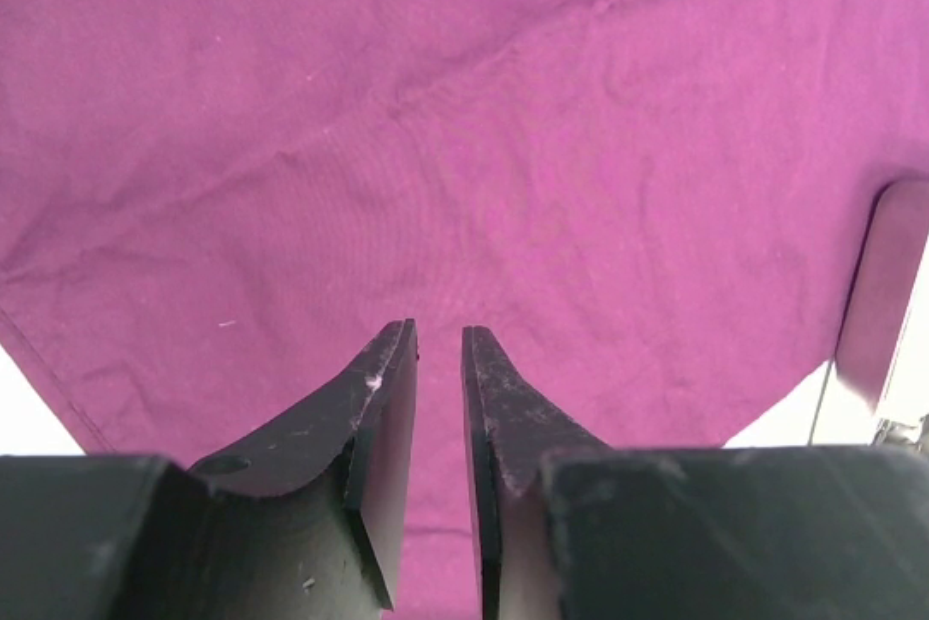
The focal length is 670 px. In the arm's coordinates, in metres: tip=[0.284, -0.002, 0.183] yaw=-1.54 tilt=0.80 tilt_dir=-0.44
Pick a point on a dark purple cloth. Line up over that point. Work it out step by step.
Dark purple cloth: at (259, 101)
Where the gripper would land: (292, 231)
Error right in the picture ≈ -0.011 m
Error up in the picture ≈ 0.058 m
Picture right, in the arm's axes = (cos(yaw), sin(yaw)) = (cos(-1.54), sin(-1.54)) = (0.031, -1.000)
Picture up, in the arm's axes = (-sin(yaw), cos(yaw)) = (1.000, 0.031)
Move = error right * picture right + error up * picture up = -0.011 * (0.031, -1.000) + 0.058 * (1.000, 0.031) = (0.058, 0.013) m
Target = tip + move = (0.284, -0.002) + (0.058, 0.013) = (0.342, 0.011) m
Distance to move = sqrt(0.058^2 + 0.013^2) = 0.059 m
Lined up before the move (within 0.02 m)? 0.059 >= 0.02, so no
